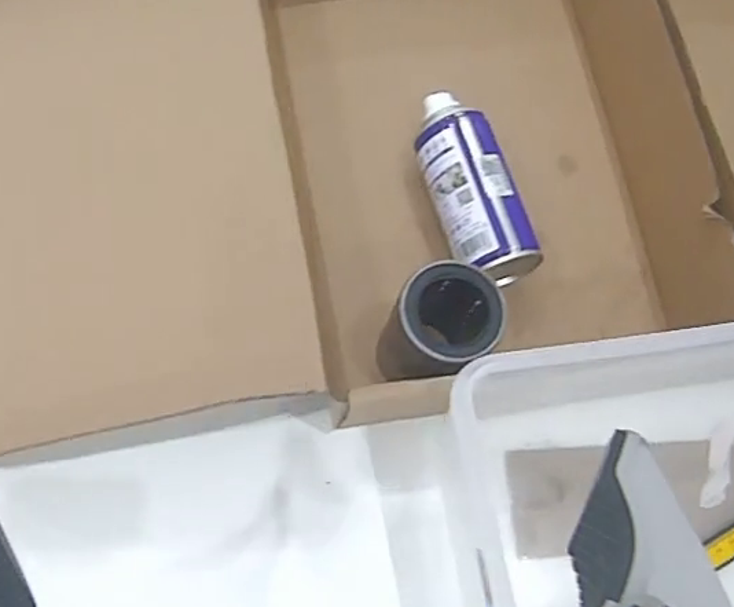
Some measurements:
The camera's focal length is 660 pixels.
closest to lens, pixel x=555, y=514 or pixel x=619, y=2: pixel x=555, y=514
the black cylindrical sleeve located at x=441, y=321 distance from viewpoint (mm): 347
distance pixel x=294, y=289 to the blue spray can located at x=476, y=189 (mm): 120
